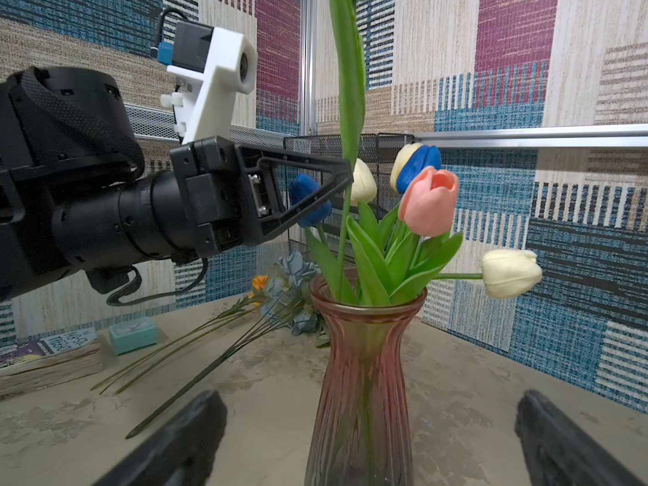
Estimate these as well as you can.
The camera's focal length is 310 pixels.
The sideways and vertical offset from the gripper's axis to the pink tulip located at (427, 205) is 3.5 cm to the right and 2.3 cm up.
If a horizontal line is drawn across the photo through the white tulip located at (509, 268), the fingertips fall below it.
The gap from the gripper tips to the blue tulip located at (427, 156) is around 18.7 cm.
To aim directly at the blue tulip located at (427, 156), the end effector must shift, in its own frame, up.
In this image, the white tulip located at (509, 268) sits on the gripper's right.
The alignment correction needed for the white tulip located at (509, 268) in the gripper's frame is 10.5 cm to the right and 3.4 cm down.
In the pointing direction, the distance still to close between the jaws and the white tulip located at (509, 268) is 13.0 cm.
